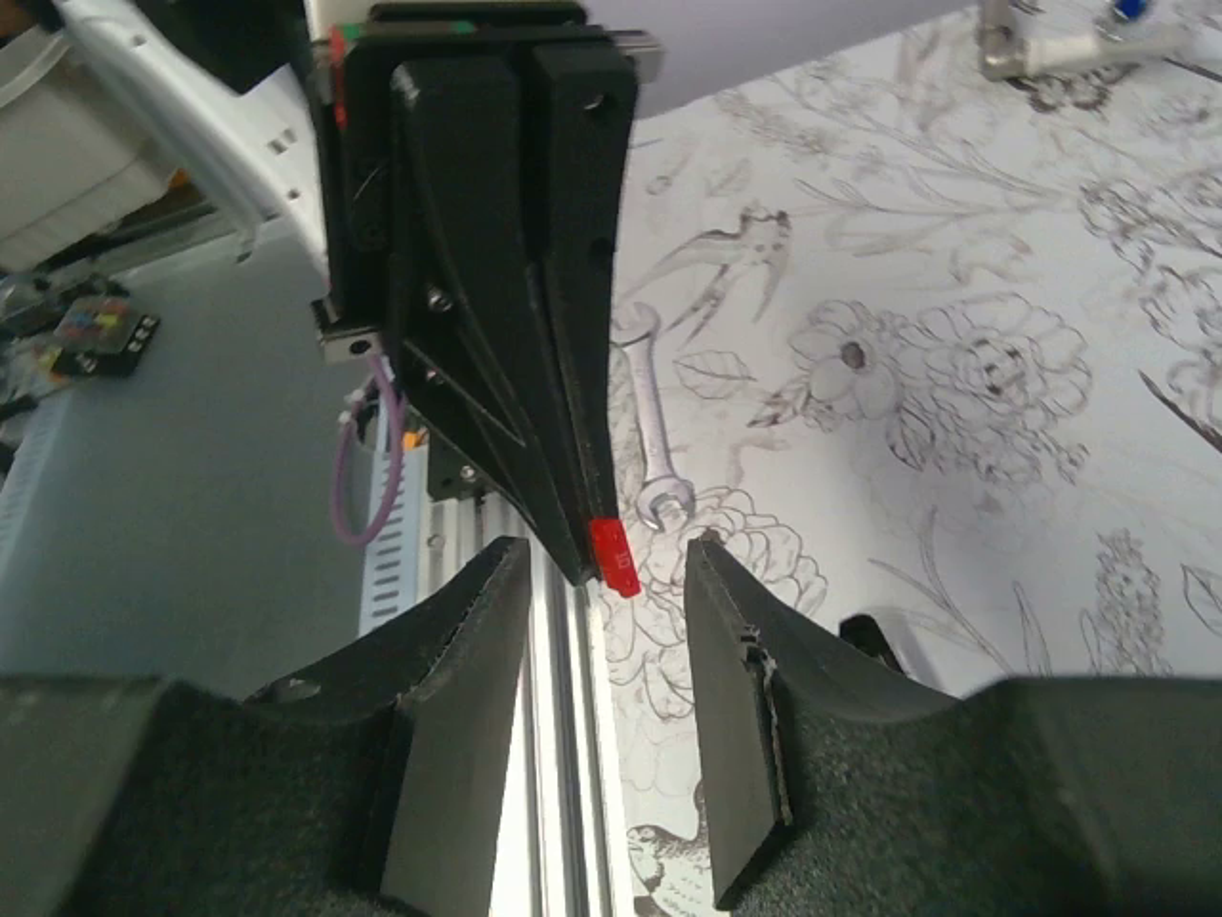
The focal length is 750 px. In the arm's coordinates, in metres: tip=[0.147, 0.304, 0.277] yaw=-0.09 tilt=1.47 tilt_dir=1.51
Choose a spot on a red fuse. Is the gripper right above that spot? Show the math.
Red fuse: pixel (608, 535)
Spot straight below the gripper: (752, 796)
Offset right in the image ≈ -0.006 m
Offset up in the image ≈ 0.022 m
Image right, in the arm's axes = (cos(yaw), sin(yaw)) = (cos(-0.09), sin(-0.09)) = (0.996, -0.090)
Image up, in the arm's axes = (-sin(yaw), cos(yaw)) = (0.090, 0.996)
Move = offset right · image right + offset up · image up = -0.006 · (0.996, -0.090) + 0.022 · (0.090, 0.996) = (-0.004, 0.022) m
New position = tip + move = (0.147, 0.304) + (-0.004, 0.022) = (0.143, 0.326) m
Distance to move = √((-0.004)² + 0.022²) = 0.022 m
Lined up (within 0.02 m)? 0.022 ≥ 0.02, so no
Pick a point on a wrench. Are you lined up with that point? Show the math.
Wrench: pixel (669, 491)
Spot straight below the gripper: (752, 796)
Offset right in the image ≈ -0.034 m
Offset up in the image ≈ 0.179 m
Image right, in the arm's axes = (cos(yaw), sin(yaw)) = (cos(-0.09), sin(-0.09)) = (0.996, -0.090)
Image up, in the arm's axes = (-sin(yaw), cos(yaw)) = (0.090, 0.996)
Move = offset right · image right + offset up · image up = -0.034 · (0.996, -0.090) + 0.179 · (0.090, 0.996) = (-0.018, 0.181) m
New position = tip + move = (0.147, 0.304) + (-0.018, 0.181) = (0.129, 0.485) m
Distance to move = √((-0.018)² + 0.181²) = 0.182 m
Lined up (within 0.02 m)? 0.182 ≥ 0.02, so no
